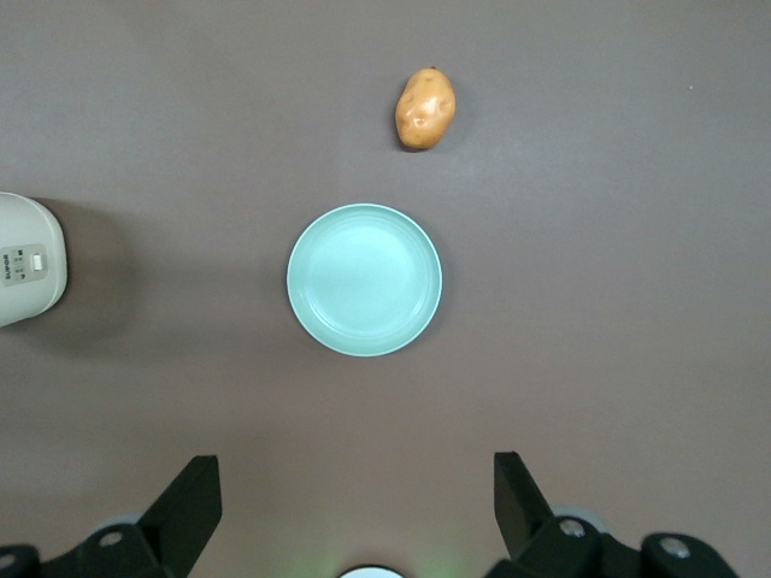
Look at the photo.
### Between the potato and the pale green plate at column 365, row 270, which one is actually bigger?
The pale green plate.

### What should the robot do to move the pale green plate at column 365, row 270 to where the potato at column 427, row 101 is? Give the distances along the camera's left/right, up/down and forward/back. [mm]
74 mm to the right, 190 mm up, 75 mm back.

